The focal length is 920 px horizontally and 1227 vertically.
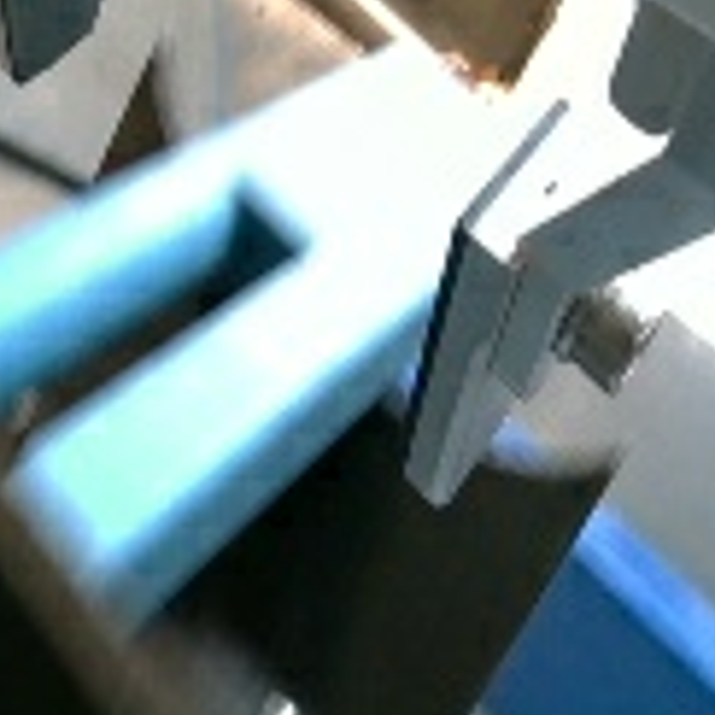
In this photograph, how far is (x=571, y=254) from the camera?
0.372 ft

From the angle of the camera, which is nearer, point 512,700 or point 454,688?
point 454,688

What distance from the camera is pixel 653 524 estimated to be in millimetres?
581

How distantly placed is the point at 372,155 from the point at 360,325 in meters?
0.045

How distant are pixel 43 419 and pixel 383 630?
8.2 centimetres

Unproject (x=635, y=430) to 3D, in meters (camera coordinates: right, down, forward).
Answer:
(0.165, 0.034, 0.595)

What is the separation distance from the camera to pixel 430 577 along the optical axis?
18.1cm

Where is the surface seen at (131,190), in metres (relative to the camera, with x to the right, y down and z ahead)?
(-0.041, -0.023, 0.161)

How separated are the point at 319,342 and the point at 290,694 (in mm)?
63

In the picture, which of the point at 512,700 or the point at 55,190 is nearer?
the point at 512,700

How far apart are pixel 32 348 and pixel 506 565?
92 millimetres

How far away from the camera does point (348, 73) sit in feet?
0.704

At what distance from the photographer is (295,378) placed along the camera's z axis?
0.485 feet

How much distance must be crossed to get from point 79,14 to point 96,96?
14.02 inches

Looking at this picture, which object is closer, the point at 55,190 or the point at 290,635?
the point at 290,635

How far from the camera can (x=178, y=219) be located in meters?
0.163

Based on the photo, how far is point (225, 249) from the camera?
0.174 metres

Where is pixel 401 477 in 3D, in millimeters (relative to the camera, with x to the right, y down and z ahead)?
(8, 18, 183)

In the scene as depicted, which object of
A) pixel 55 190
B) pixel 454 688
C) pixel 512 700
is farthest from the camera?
pixel 55 190

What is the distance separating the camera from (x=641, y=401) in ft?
1.962

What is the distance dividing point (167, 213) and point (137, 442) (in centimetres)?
4.5

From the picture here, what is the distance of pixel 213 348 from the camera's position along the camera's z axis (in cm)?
14.5

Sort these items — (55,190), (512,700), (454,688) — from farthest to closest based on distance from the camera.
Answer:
(55,190), (512,700), (454,688)
